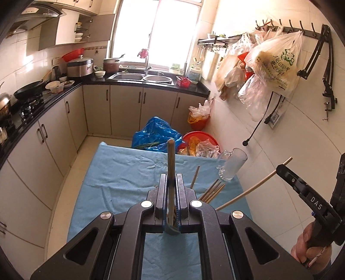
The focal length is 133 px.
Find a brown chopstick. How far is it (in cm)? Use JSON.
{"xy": [171, 159], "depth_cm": 12.1}
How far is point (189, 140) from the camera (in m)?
1.019
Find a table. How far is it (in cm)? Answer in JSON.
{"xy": [120, 172], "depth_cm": 49.6}
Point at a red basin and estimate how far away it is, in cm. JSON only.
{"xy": [200, 137], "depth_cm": 104.1}
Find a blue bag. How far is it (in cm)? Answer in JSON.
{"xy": [155, 133], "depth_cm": 95.3}
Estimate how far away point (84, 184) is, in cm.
40.6
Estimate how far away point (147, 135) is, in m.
0.931
